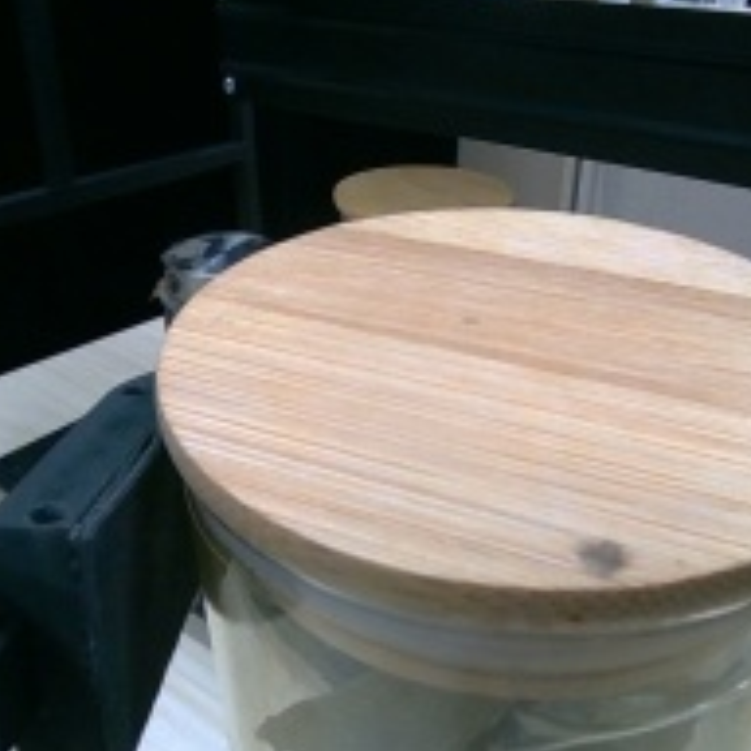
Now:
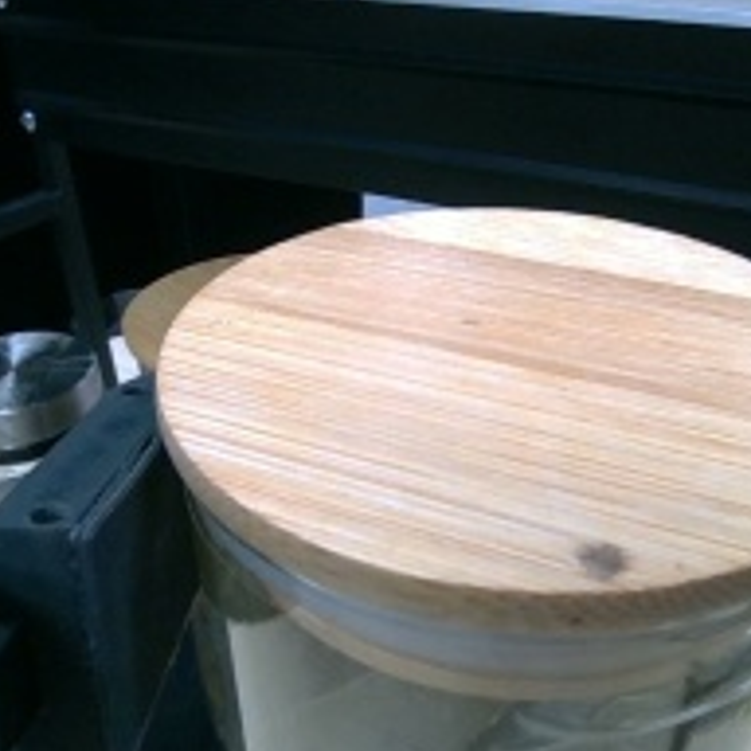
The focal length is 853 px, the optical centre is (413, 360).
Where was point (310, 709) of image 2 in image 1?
on the gripper
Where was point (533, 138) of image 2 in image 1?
[625, 99]
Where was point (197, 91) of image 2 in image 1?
[368, 62]
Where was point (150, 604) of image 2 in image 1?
on the gripper
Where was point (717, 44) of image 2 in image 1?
out of view
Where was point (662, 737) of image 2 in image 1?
on the gripper
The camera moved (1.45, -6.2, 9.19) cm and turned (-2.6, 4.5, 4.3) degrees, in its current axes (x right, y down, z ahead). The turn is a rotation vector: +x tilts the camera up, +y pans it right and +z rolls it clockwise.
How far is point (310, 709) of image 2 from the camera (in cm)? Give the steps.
Match in image 1: it moves with the camera, so can't triangulate
Estimated depth: about 6.5 cm
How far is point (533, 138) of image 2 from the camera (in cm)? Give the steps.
Match in image 1: (625, 99)
Lens distortion: small
Corrected for the turn = (625, 99) rotated by (2.6, -4.5, -4.3) degrees = (536, 48)
Disparity in y = 48 - 138 = -90 px
Pixels from centre = 48 - 360 = -312 px
Depth = (focal length * move down - pixels from centre * move ahead) / disparity = (853 * (-6.2) - (-312) * 9.19) / (-90) = (-5288.6 - (-2867.28)) / (-90) = -2421.32 / (-90) = 26.9 cm
